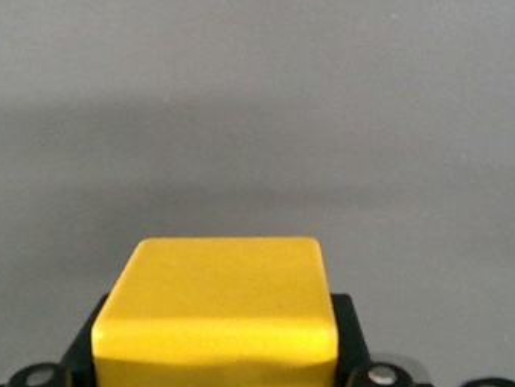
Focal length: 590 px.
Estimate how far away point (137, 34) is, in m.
0.348
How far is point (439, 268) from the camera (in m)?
0.364
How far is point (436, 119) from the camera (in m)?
0.343
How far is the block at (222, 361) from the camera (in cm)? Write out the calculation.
Real size ≈ 4.9 cm
Endpoints: (93, 361), (337, 361)
Size in pixels = 337 − 93 = 244 px
Distance = focal length × real size ÷ size in pixels = 590 × 4.9 ÷ 244 = 11.8 cm
